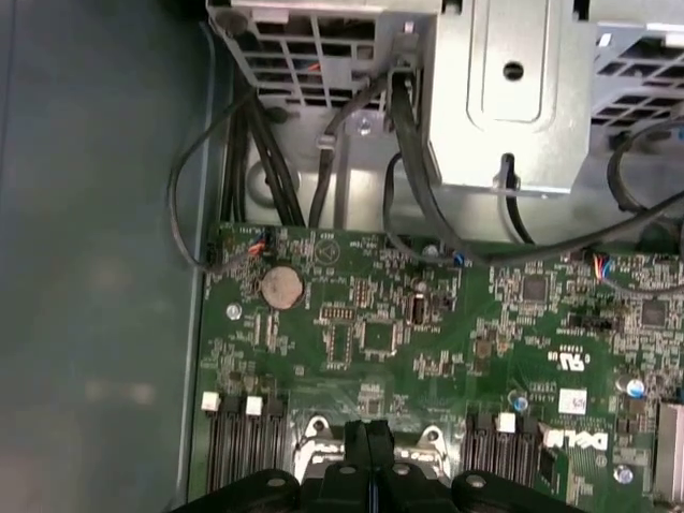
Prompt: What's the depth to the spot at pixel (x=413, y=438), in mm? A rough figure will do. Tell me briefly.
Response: The camera is 205mm from the spot at pixel (x=413, y=438).

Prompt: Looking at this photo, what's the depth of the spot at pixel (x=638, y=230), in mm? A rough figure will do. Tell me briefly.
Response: About 217mm from the camera.

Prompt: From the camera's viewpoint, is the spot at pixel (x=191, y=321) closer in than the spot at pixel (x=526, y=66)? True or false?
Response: false

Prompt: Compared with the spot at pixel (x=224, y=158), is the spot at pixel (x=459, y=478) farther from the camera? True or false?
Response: false

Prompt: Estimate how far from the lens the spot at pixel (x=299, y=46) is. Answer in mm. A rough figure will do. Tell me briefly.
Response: Somewhere near 160mm.

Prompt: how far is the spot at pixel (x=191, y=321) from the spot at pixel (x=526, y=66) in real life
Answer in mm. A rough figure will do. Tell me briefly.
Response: Roughly 174mm in a straight line.

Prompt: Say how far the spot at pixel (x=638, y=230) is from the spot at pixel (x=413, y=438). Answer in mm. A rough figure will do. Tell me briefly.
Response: About 156mm, straight-line.

